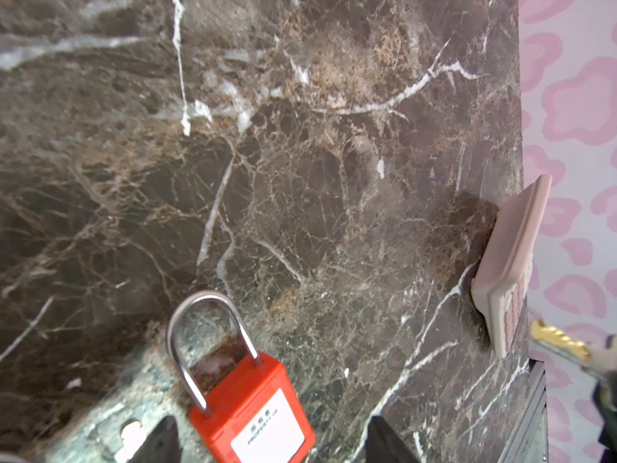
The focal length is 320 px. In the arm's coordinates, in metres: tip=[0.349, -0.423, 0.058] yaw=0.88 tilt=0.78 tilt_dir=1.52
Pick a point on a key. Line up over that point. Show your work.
Key: pixel (560, 339)
Spot straight below the gripper: (205, 390)
Gap right in the image ≈ 0.081 m
Gap up in the image ≈ 0.024 m
Image right, in the arm's axes = (cos(yaw), sin(yaw)) = (cos(0.88), sin(0.88)) = (0.637, 0.771)
Image up, in the arm's axes = (-sin(yaw), cos(yaw)) = (-0.771, 0.637)
Move = gap right × image right + gap up × image up = 0.081 × (0.637, 0.771) + 0.024 × (-0.771, 0.637) = (0.033, 0.078) m
Goal = tip + move = (0.349, -0.423) + (0.033, 0.078) = (0.382, -0.345) m
Length of the move = √(0.033² + 0.078²) = 0.085 m
Lined up before the move (within 0.02 m)? 0.085 ≥ 0.02, so no
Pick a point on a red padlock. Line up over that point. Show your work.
Red padlock: pixel (252, 442)
Spot straight below the gripper: (205, 390)
Gap right in the image ≈ 0.013 m
Gap up in the image ≈ -0.019 m
Image right, in the arm's axes = (cos(yaw), sin(yaw)) = (cos(0.88), sin(0.88)) = (0.637, 0.771)
Image up, in the arm's axes = (-sin(yaw), cos(yaw)) = (-0.771, 0.637)
Move = gap right × image right + gap up × image up = 0.013 × (0.637, 0.771) + (-0.019) × (-0.771, 0.637) = (0.023, -0.002) m
Goal = tip + move = (0.349, -0.423) + (0.023, -0.002) = (0.372, -0.425) m
Length of the move = √(0.023² + (-0.002)²) = 0.023 m
Lined up before the move (within 0.02 m)? 0.023 ≥ 0.02, so no
